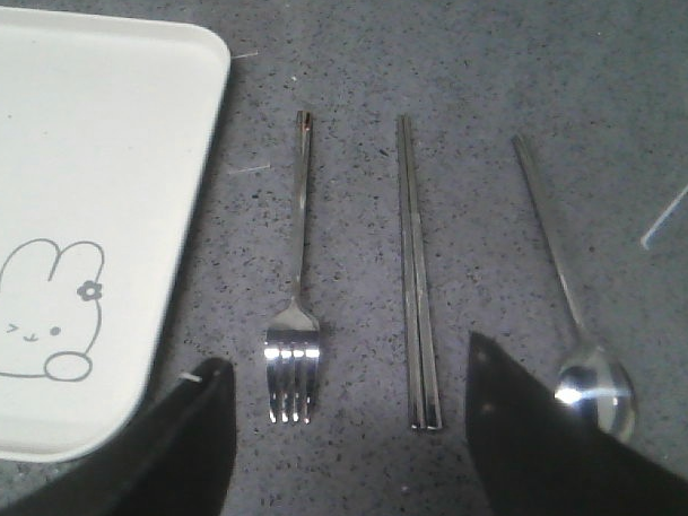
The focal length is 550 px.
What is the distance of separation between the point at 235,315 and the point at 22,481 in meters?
0.107

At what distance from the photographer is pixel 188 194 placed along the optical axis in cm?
30.0

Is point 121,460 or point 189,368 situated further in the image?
point 189,368

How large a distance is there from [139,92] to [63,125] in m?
0.047

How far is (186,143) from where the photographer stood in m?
0.317

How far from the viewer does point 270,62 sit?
357 millimetres

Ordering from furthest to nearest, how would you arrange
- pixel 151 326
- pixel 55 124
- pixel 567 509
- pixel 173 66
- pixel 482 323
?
pixel 173 66, pixel 55 124, pixel 482 323, pixel 151 326, pixel 567 509

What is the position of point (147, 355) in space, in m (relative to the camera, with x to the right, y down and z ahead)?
(-0.085, 0.042, 0.242)

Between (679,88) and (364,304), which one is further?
(679,88)

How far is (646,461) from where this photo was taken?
0.249 ft

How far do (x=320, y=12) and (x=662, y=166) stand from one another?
0.792 feet

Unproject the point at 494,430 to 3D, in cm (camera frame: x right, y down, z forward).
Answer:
(2.7, 3.1, 10.1)

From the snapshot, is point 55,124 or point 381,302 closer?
point 381,302

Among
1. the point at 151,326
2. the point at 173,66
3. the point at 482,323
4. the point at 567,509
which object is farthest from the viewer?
the point at 173,66

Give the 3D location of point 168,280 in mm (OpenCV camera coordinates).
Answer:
(-82, 11, 261)

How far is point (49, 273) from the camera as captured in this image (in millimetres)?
272

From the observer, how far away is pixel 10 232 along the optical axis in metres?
0.283

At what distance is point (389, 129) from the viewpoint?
0.333 m

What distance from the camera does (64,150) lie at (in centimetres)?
31.1

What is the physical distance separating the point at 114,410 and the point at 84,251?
0.277 feet

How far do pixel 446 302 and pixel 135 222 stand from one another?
165mm

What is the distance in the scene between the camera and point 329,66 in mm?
358

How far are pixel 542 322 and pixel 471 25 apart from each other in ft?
0.732
